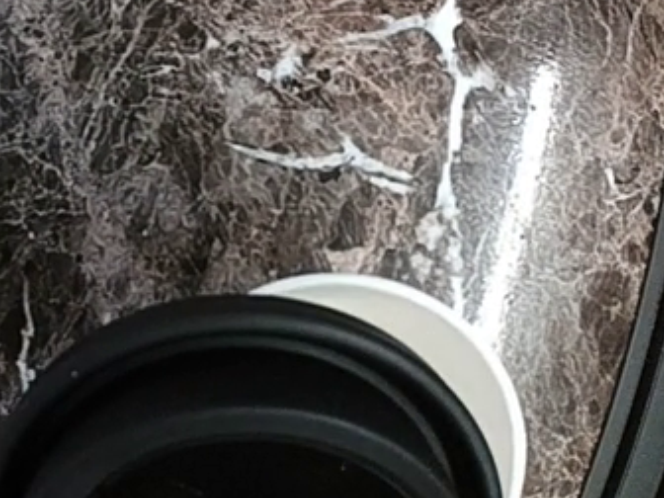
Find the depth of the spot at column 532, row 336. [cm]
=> 26.4 cm
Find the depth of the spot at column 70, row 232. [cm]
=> 24.8 cm
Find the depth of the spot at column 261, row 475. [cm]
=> 8.5 cm
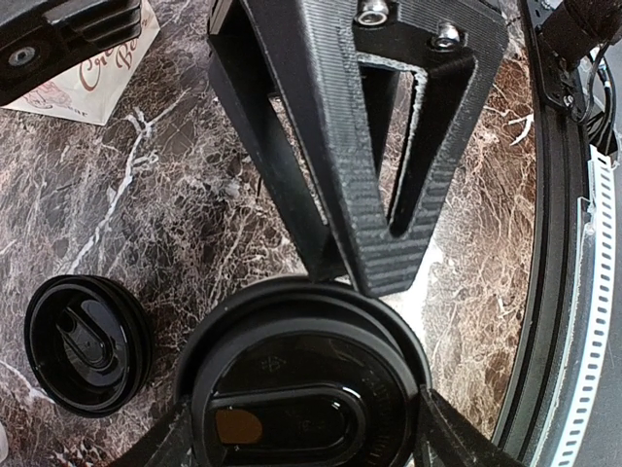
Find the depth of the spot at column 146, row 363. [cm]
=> 17.7 cm
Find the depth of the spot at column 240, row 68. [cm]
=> 9.0 cm
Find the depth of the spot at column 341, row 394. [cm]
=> 8.6 cm
